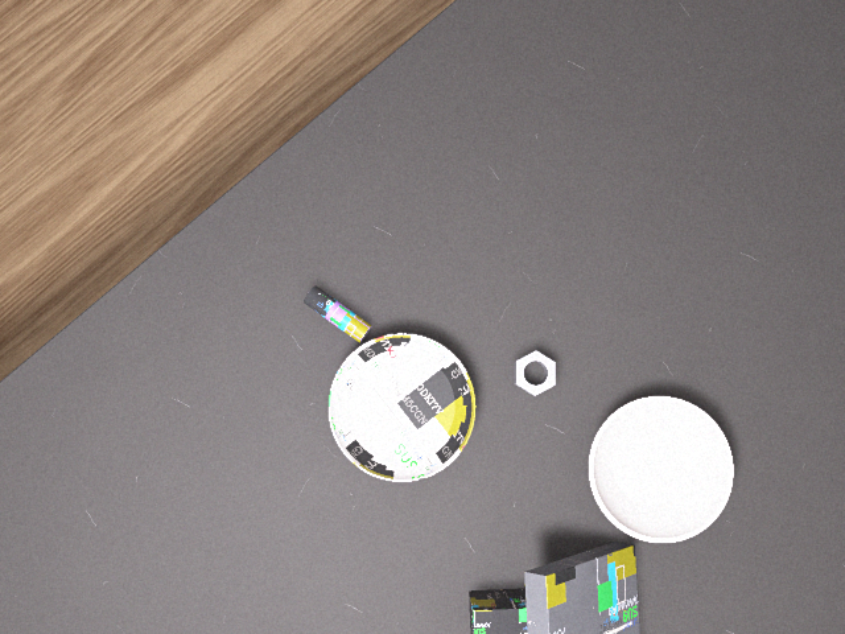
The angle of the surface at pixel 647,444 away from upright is 90 degrees.
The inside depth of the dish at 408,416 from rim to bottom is 3 cm.
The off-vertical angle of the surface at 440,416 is 90 degrees.
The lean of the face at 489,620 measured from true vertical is 90 degrees.
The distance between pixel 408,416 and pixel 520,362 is 12 cm.
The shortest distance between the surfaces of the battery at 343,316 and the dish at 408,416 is 1 cm.
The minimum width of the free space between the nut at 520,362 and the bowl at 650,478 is 6 cm.
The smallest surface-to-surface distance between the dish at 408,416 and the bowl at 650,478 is 11 cm.
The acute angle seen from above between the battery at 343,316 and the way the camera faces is 59 degrees.
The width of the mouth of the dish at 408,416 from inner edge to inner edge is 14 cm.
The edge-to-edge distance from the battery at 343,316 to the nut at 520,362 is 15 cm.
